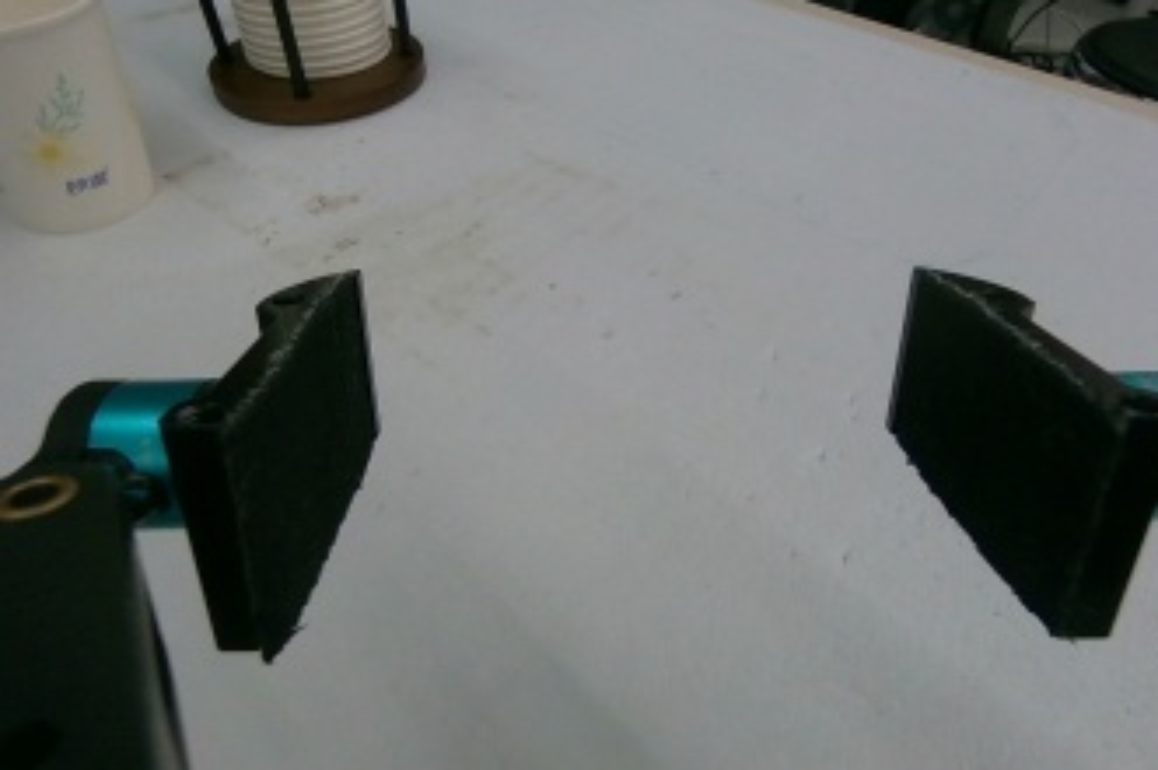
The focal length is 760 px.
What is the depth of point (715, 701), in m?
0.172
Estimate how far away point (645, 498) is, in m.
0.211
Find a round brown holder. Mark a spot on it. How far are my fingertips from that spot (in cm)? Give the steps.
Where the fingertips would meet: at (632, 404), depth ≈ 11.2 cm
Round brown holder: at (257, 96), depth ≈ 35.6 cm
Forward = object depth - fingertip depth = 35.6 - 11.2 = 24.4 cm
Right of the fingertips ≈ -15.7 cm
Down from the fingertips ≈ -13.0 cm
Distance = sqrt(forward^2 + right^2 + down^2) = sqrt(24.4^2 + (-15.7)^2 + (-13.0)^2) = 31.8 cm
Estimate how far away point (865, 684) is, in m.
0.175
